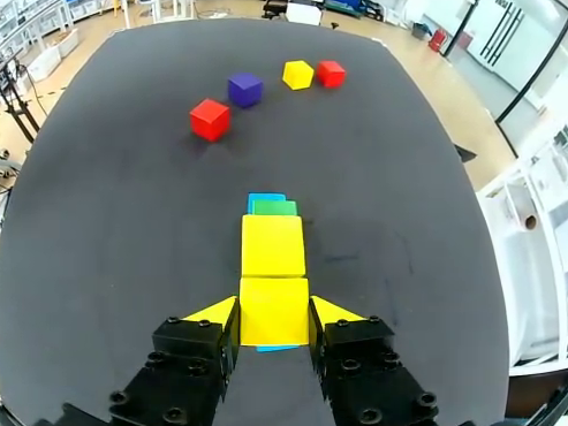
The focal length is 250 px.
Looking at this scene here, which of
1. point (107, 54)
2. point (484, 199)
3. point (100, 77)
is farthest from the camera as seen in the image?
point (484, 199)

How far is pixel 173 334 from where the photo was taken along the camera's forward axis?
0.070 m

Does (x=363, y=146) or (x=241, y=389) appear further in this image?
(x=363, y=146)

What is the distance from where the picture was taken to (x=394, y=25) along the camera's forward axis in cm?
294.7

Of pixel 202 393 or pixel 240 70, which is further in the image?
pixel 240 70

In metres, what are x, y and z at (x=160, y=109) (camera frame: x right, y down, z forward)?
(-0.153, -0.128, 0.256)

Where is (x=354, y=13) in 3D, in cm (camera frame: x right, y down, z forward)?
(106.5, -301.8, 263.5)

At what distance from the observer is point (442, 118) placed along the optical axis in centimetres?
175.1

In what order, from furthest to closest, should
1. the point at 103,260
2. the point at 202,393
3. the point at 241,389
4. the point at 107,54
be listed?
the point at 107,54, the point at 103,260, the point at 241,389, the point at 202,393

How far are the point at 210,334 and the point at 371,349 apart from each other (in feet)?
0.183

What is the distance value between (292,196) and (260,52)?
0.285 meters

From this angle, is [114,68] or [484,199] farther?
[484,199]

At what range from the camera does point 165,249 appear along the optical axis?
0.189 meters

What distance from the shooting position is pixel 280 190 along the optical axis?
0.763 ft

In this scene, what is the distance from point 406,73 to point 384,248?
1.381 ft

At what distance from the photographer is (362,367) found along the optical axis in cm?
6.3

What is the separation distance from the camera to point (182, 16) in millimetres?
1704

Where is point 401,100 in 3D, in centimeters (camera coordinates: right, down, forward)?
(20.1, -19.2, 35.1)

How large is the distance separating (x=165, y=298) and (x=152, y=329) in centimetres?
2.9

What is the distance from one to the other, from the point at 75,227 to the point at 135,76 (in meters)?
0.251

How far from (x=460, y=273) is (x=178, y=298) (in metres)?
0.296

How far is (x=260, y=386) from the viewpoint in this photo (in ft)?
0.504

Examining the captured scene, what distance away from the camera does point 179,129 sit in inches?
9.70
